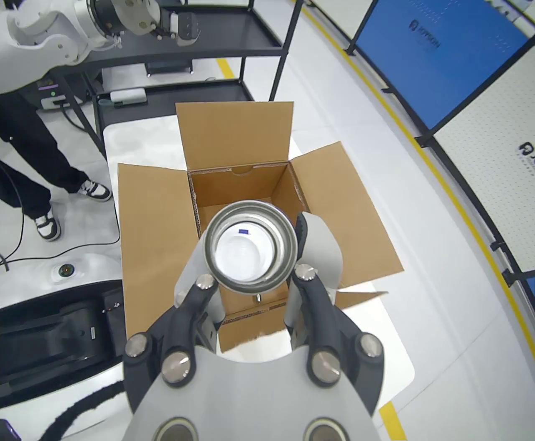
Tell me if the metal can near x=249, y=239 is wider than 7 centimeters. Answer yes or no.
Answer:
no
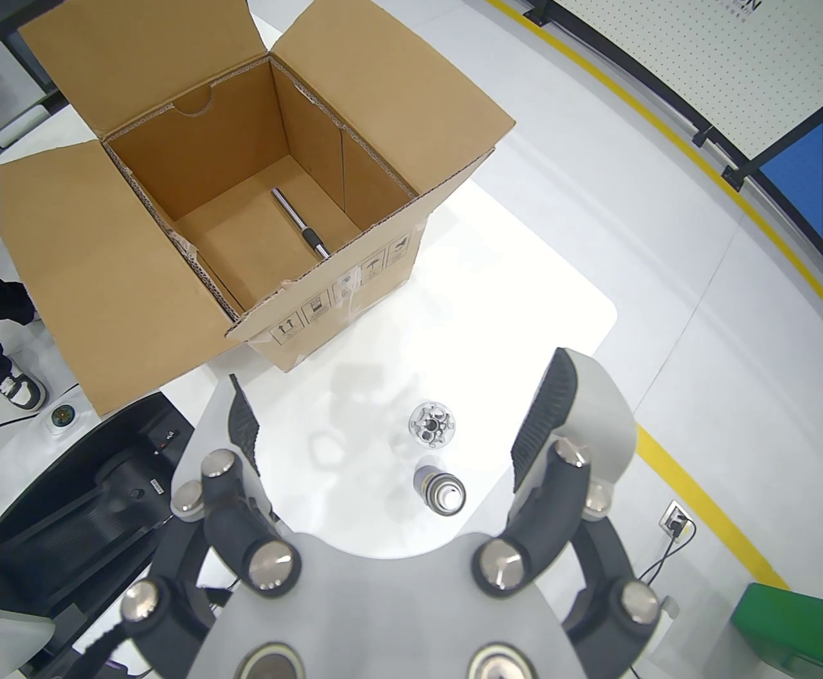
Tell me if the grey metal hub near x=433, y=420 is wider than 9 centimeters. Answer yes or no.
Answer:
no
